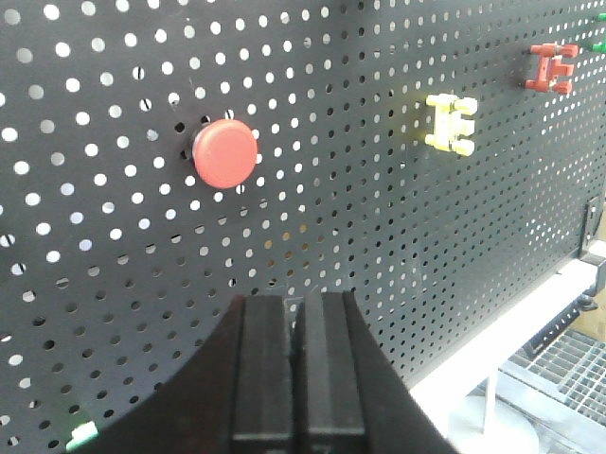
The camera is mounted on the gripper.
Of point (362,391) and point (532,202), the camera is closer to point (362,391).
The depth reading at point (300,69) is thirty centimetres.
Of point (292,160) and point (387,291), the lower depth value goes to point (292,160).
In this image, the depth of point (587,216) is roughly sixty-eight centimetres.
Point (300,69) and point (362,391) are twenty-six centimetres apart.
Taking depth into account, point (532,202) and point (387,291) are twenty-five centimetres apart.
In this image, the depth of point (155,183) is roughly twenty-seven centimetres.
